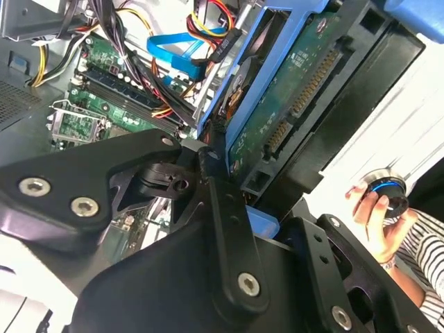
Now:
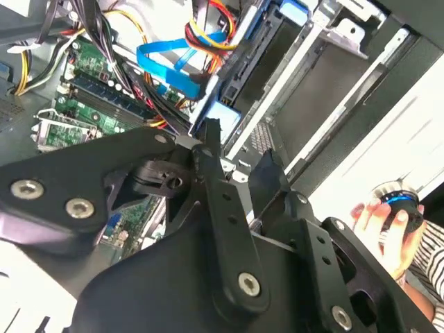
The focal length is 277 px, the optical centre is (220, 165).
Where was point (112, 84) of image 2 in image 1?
[121, 76]
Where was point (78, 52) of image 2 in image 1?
[91, 47]
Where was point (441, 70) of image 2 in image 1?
[423, 64]
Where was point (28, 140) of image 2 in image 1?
[43, 129]
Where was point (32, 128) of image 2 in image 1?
[48, 117]
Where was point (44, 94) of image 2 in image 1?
[58, 86]
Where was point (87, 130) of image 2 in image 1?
[98, 119]
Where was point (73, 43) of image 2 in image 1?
[87, 39]
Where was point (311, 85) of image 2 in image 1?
hidden
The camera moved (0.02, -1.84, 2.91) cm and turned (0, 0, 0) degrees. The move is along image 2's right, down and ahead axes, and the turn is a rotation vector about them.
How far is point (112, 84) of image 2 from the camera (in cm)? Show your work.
Match in image 1: (121, 76)
Lens distortion: small
With the camera's turn undone = (121, 76) rotated by (0, 0, 0) degrees = (121, 76)
Disparity in x = 121 - 112 = 9 px, too small to triangulate
Depth ≈ 31.7 cm
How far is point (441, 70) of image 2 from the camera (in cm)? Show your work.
Match in image 1: (423, 64)
Lens distortion: small
With the camera's turn undone = (423, 64) rotated by (0, 0, 0) degrees = (423, 64)
Disparity in x = 423 - 441 = -18 px
Pixels from centre = 423 - 220 = 203 px
Depth = (focal length · move right - pixels from centre · move ahead) / disparity = (277 · 0.02 - 203 · 2.91) / (-18) = (5.54 - 590.73) / (-18) = -585.19 / (-18) = 32.5 cm
